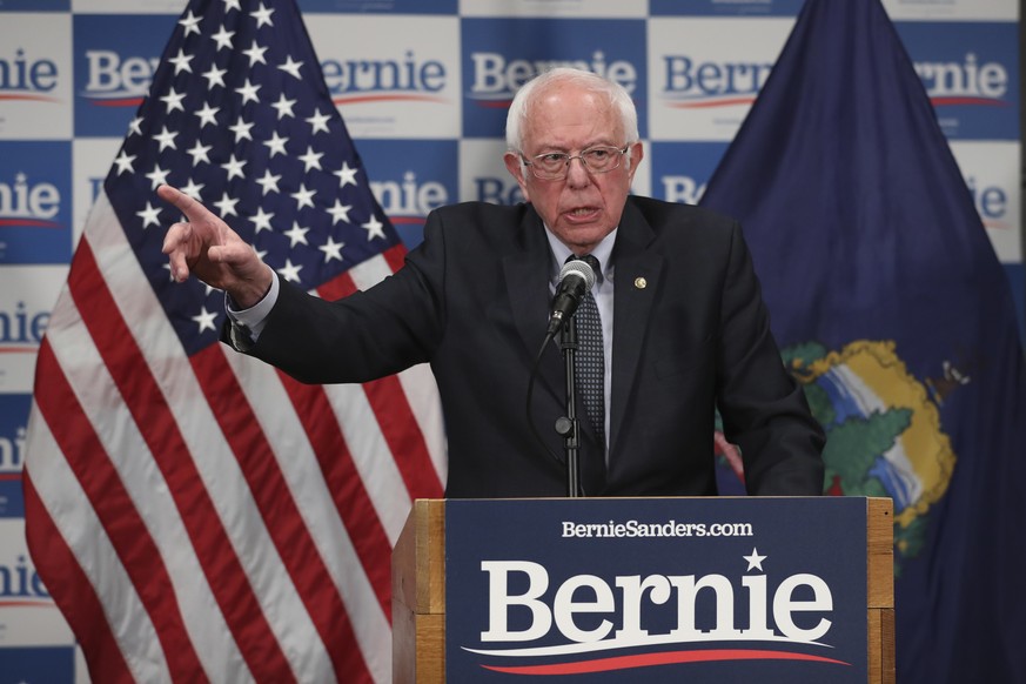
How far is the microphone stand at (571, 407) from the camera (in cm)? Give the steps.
Edges: (567, 321), (573, 498)
Actual size parallel to the image plane ≈ 22.0 cm
Apparent size = sqrt((573 - 567)^2 + (498 - 321)^2) = 177 px
Focal length ≈ 11790 px
Distance = focal length * actual size / apparent size = 11790 * 22.0 / 177 = 1465.4 cm
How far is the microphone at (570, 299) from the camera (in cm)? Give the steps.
Edges: (592, 257), (547, 336)
Actual size parallel to the image plane ≈ 11.3 cm
Apparent size = sqrt((592 - 547)^2 + (336 - 257)^2) = 91 px
Distance = focal length * actual size / apparent size = 11790 * 11.3 / 91 = 1464.0 cm
